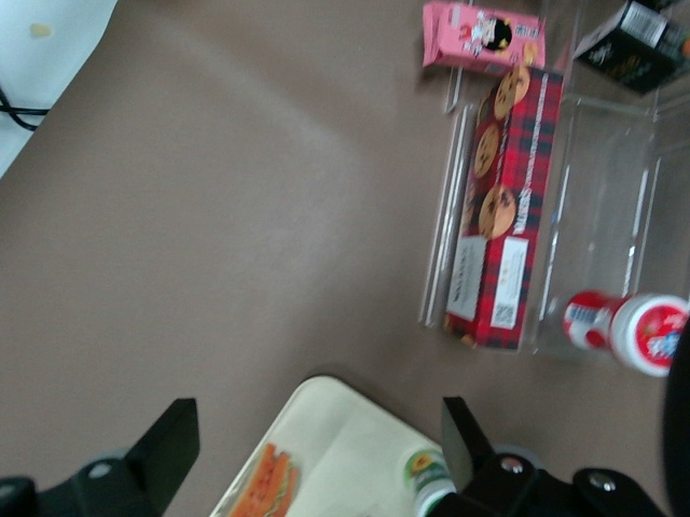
What's the approach-axis offset to the red cookie box located at [500, 206] from the fingertips? (in cm) Format: JSON
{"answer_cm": 19.8}
How much lateral travel brings the tool tip in line with the red cookie box located at [500, 206]? (in cm) Format: JSON Count right as positive.
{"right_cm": 13.3}
